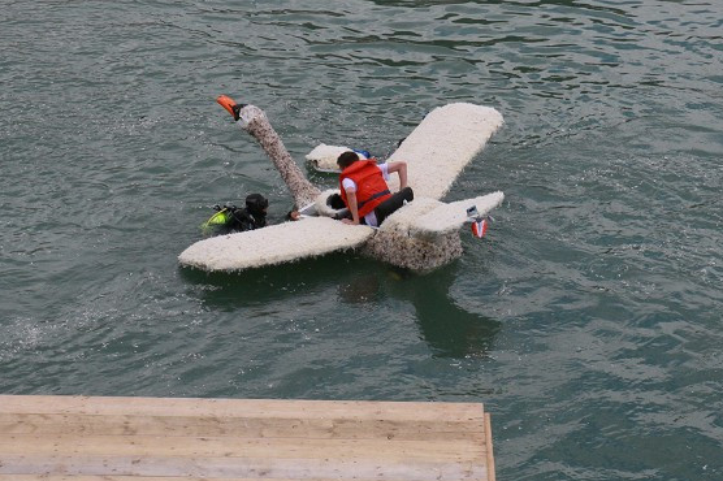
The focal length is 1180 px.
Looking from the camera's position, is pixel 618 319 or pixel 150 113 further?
pixel 150 113

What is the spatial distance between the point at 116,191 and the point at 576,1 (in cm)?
1051

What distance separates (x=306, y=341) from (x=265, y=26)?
9611mm

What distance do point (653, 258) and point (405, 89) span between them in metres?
6.19

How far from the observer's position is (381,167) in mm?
15146

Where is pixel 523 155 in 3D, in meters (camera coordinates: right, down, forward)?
(2.41, -1.27, 17.39)

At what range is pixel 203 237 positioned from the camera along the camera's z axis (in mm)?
15489

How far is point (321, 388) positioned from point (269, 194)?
14.8 feet

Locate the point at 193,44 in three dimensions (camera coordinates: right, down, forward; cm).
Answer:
(-298, -347, 2091)

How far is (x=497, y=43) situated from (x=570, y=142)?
408 centimetres

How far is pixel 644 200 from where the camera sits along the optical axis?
633 inches

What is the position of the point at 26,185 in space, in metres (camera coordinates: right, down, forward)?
(-4.68, -0.78, 16.66)

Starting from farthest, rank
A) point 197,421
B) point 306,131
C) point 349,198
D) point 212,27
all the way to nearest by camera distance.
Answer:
point 212,27
point 306,131
point 349,198
point 197,421

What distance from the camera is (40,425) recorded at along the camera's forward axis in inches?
400

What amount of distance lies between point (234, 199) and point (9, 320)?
372 cm

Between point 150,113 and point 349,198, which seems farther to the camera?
point 150,113

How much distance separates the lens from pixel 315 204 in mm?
15618

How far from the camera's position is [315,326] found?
13.8m

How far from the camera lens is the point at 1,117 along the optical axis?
18.4 meters

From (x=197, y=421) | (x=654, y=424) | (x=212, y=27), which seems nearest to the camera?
(x=197, y=421)

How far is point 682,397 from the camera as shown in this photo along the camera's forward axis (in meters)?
12.5

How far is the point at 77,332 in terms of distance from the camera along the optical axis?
13.7 m

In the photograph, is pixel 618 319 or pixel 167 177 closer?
pixel 618 319
